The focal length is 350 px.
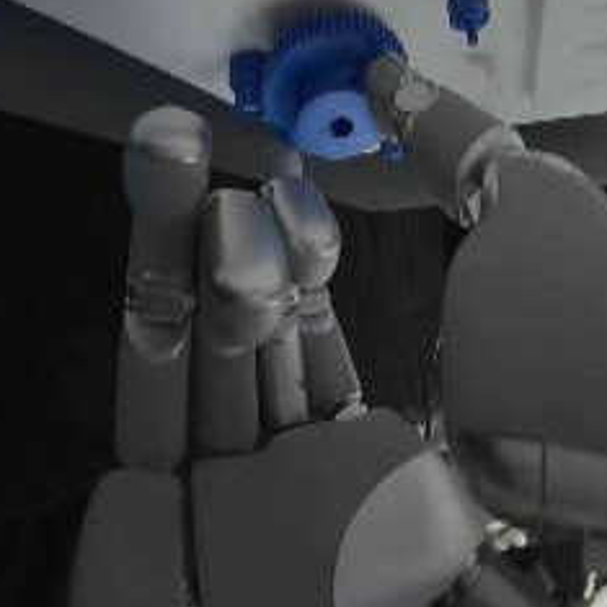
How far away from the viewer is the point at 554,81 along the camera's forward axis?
0.426 feet

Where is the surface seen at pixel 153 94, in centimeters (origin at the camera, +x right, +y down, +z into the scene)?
(-9.1, -9.2, 18.0)

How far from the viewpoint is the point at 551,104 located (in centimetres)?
16.3

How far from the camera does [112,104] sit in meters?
0.188

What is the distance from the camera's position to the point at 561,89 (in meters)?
0.138

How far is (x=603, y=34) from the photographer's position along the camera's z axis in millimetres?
85

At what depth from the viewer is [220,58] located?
5.46 inches

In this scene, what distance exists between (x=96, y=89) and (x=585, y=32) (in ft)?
0.803

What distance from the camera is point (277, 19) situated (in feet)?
0.372

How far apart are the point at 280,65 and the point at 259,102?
26 mm

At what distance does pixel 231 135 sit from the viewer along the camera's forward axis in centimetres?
25.2

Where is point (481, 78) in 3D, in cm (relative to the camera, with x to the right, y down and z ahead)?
(9.2, -9.3, 14.8)

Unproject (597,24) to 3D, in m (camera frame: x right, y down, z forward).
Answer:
(0.111, -0.081, 0.081)

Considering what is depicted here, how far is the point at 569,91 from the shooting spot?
14.1 centimetres

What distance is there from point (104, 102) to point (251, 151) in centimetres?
13.6

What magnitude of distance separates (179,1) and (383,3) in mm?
75

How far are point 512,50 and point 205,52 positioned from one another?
0.465 ft
